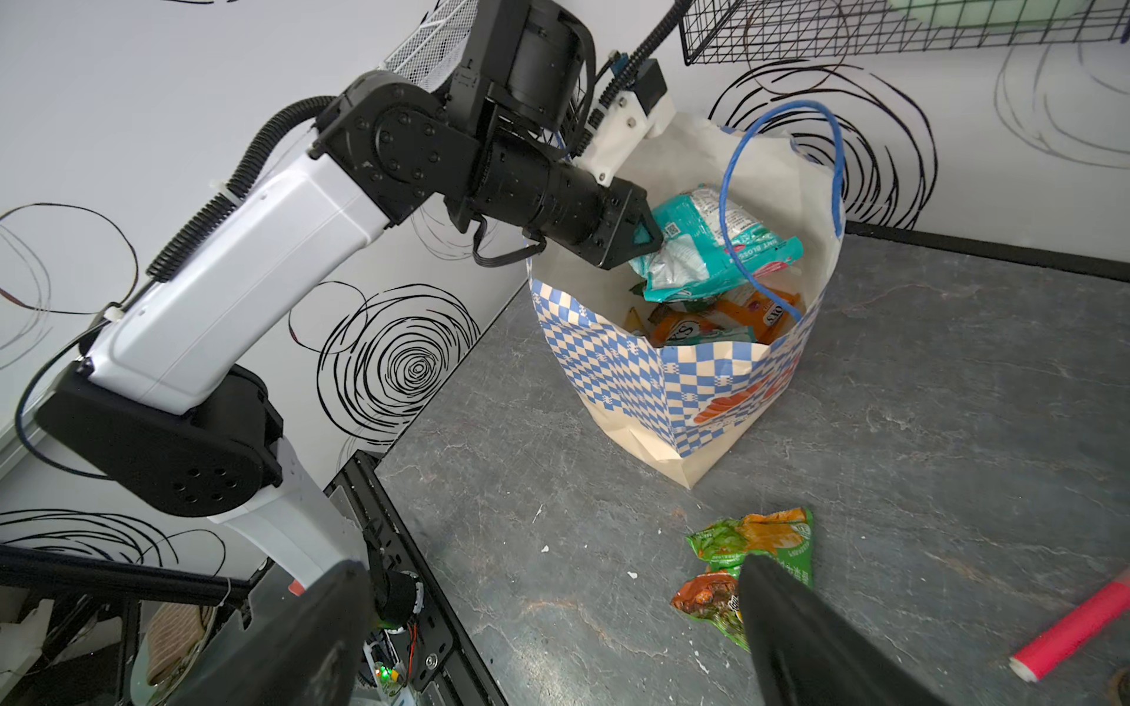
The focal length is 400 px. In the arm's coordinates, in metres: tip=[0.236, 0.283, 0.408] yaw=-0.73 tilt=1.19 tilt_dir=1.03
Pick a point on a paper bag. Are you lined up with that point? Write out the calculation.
Paper bag: pixel (672, 400)
Where the gripper would land, going straight down: (729, 662)
Error right in the picture ≈ 0.019 m (measured in the arm's xy plane; from this camera angle, the point appears left of the landing spot)
Error up in the picture ≈ 0.148 m
Picture right, in the arm's axes = (cos(yaw), sin(yaw)) = (cos(-0.73), sin(-0.73)) = (0.745, -0.667)
Picture up, in the arm's axes = (-sin(yaw), cos(yaw)) = (0.667, 0.745)
Move = error right × picture right + error up × picture up = 0.019 × (0.745, -0.667) + 0.148 × (0.667, 0.745) = (0.113, 0.098) m
Target = tip + move = (0.236, 0.283) + (0.113, 0.098) = (0.349, 0.381) m
Length of the move = √(0.113² + 0.098²) = 0.150 m
Lined up (within 0.02 m)? 0.150 ≥ 0.02, so no
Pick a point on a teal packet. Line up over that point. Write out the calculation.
Teal packet: pixel (692, 270)
Where the gripper would land, going straight down: (729, 662)
Error right in the picture ≈ 0.062 m (measured in the arm's xy plane; from this camera angle, the point appears left of the landing spot)
Error up in the picture ≈ 0.259 m
Picture right, in the arm's axes = (cos(yaw), sin(yaw)) = (cos(-0.73), sin(-0.73)) = (0.745, -0.667)
Picture up, in the arm's axes = (-sin(yaw), cos(yaw)) = (0.667, 0.745)
Move = error right × picture right + error up × picture up = 0.062 × (0.745, -0.667) + 0.259 × (0.667, 0.745) = (0.219, 0.152) m
Target = tip + move = (0.236, 0.283) + (0.219, 0.152) = (0.455, 0.435) m
Length of the move = √(0.219² + 0.152²) = 0.267 m
Lined up before the move (within 0.02 m)? 0.267 ≥ 0.02, so no
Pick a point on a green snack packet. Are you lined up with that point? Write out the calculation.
Green snack packet: pixel (778, 535)
Where the gripper would land, going straight down: (729, 662)
Error right in the picture ≈ 0.072 m
Error up in the picture ≈ 0.083 m
Picture right, in the arm's axes = (cos(yaw), sin(yaw)) = (cos(-0.73), sin(-0.73)) = (0.745, -0.667)
Picture up, in the arm's axes = (-sin(yaw), cos(yaw)) = (0.667, 0.745)
Move = error right × picture right + error up × picture up = 0.072 × (0.745, -0.667) + 0.083 × (0.667, 0.745) = (0.109, 0.014) m
Target = tip + move = (0.236, 0.283) + (0.109, 0.014) = (0.345, 0.297) m
Length of the move = √(0.109² + 0.014²) = 0.110 m
Lined up (within 0.02 m)? 0.110 ≥ 0.02, so no
